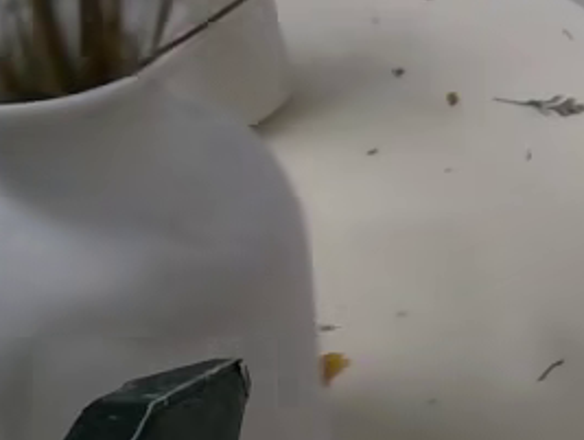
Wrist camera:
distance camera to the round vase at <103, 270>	6.2 in.
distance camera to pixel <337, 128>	14.7 in.
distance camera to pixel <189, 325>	6.4 in.
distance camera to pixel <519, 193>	13.3 in.
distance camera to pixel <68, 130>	6.2 in.
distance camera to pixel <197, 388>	3.5 in.
